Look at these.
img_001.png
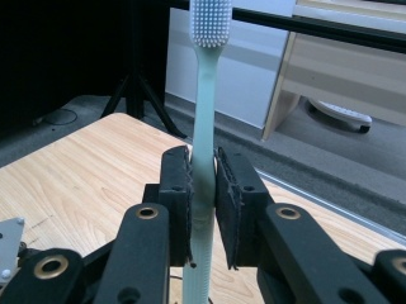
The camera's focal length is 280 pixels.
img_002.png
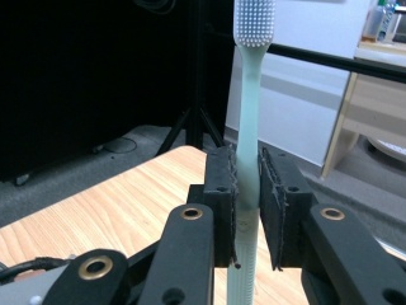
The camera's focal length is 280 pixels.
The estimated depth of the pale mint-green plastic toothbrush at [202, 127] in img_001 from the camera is ten centimetres.
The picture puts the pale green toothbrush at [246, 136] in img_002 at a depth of ten centimetres.
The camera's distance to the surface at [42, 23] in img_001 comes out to one hundred twenty-three centimetres.
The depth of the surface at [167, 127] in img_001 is one hundred fifty-eight centimetres.
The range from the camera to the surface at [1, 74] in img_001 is one hundred seventeen centimetres.
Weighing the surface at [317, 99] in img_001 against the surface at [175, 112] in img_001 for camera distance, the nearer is the surface at [317, 99] in img_001.
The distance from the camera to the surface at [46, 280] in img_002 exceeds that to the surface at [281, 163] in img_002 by nine centimetres.
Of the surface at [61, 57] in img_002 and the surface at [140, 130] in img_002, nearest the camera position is the surface at [61, 57] in img_002.
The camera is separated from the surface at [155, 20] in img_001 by one hundred forty-seven centimetres.
